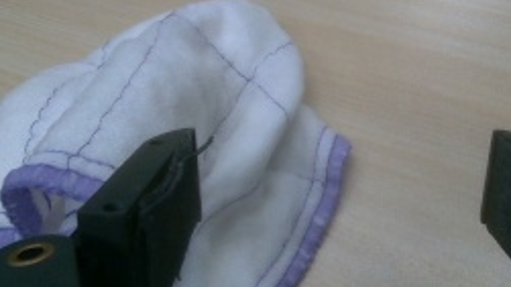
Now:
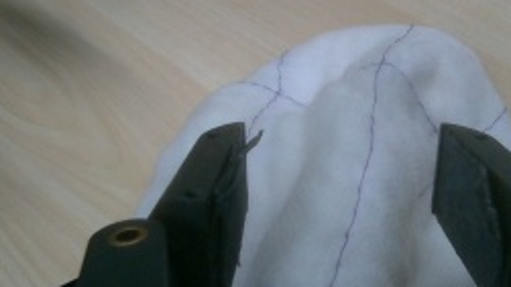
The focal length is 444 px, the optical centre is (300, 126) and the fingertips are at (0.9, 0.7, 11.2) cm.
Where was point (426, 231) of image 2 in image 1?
[220, 125]
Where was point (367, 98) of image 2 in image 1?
[150, 37]
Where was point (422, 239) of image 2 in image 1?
[215, 136]
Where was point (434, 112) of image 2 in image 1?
[224, 49]
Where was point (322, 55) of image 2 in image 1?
[137, 31]
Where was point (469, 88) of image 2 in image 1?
[251, 28]
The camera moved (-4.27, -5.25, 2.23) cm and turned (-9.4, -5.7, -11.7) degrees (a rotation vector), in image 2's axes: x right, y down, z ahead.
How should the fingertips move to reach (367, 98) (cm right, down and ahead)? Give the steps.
In image 1: (150, 37)
Lens distortion: small
With the camera's turn undone = (150, 37) rotated by (9.4, 5.7, 11.7) degrees = (220, -64)
Disparity in y = -64 - 98 = -162 px
Pixels from centre = -64 - 126 = -190 px
Depth = (focal length * move down - pixels from centre * move ahead) / disparity = (444 * (-5.25) - (-190) * 2.23) / (-162) = (-2331 - (-423.7)) / (-162) = -1907.3 / (-162) = 11.8 cm
Right of the camera = (x - centre x) * depth / focal length = (367 - 300) * 11.8 / 444 = 1.8 cm
Down from the camera = (y - centre y) * depth / focal length = (98 - 126) * 11.8 / 444 = -0.7 cm
From the fingertips = (right, down, depth) - fingertips = (1.8, -0.7, 11.8) - (0.9, 0.7, 11.2) = (0.9, -1.4, 0.6) cm
Between the fingers? maybe
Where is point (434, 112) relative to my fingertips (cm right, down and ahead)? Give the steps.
In image 1: (224, 49)
Lens distortion: small
With the camera's turn undone = (224, 49) rotated by (9.4, 5.7, 11.7) degrees = (292, -37)
Disparity in y = -37 - 112 = -149 px
Pixels from centre = -37 - 126 = -163 px
Depth = (focal length * move down - pixels from centre * move ahead) / disparity = (444 * (-5.25) - (-163) * 2.23) / (-149) = (-2331 - (-363.49)) / (-149) = -1967.51 / (-149) = 13.2 cm
Right of the camera = (x - centre x) * depth / focal length = (434 - 300) * 13.2 / 444 = 4.0 cm
Down from the camera = (y - centre y) * depth / focal length = (112 - 126) * 13.2 / 444 = -0.4 cm
From the fingertips = (right, down, depth) - fingertips = (4.0, -0.4, 13.2) - (0.9, 0.7, 11.2) = (3.1, -1.1, 2.0) cm
Between the fingers? no
